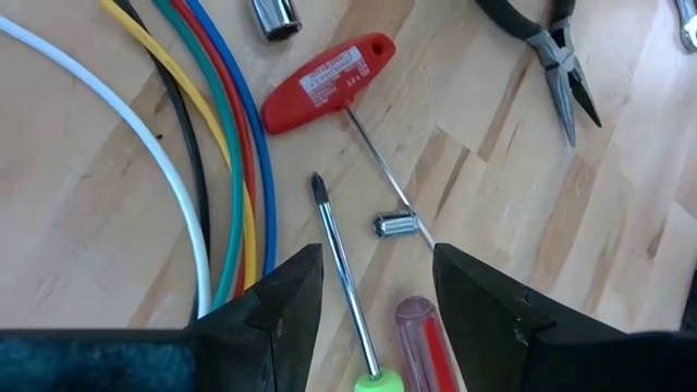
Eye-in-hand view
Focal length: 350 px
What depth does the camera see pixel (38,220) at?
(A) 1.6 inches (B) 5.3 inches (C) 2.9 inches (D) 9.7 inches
(B) 5.3 inches
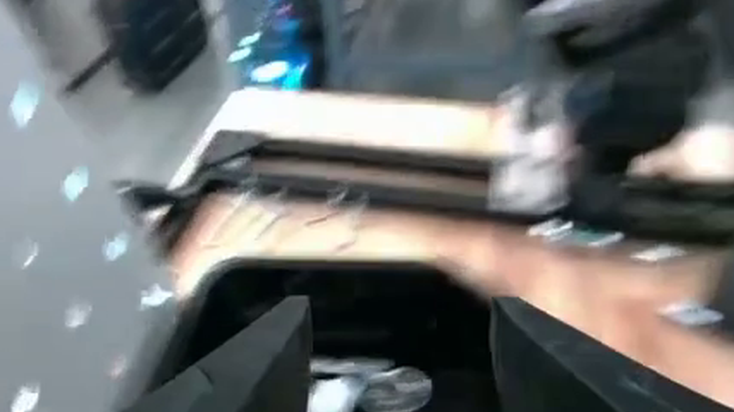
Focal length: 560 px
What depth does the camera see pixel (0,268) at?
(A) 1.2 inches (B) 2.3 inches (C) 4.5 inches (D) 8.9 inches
(C) 4.5 inches
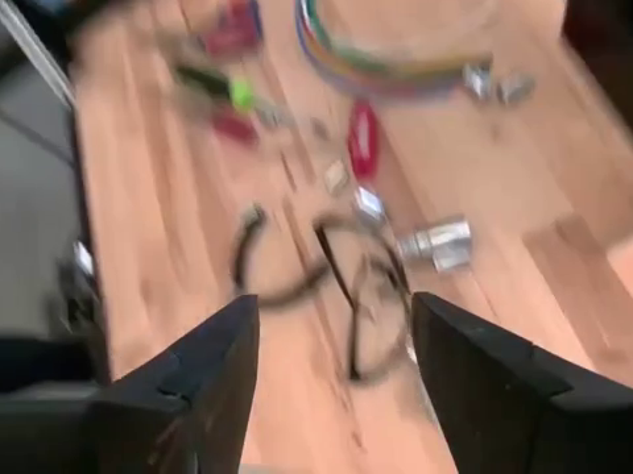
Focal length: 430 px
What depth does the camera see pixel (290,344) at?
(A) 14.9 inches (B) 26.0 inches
(A) 14.9 inches
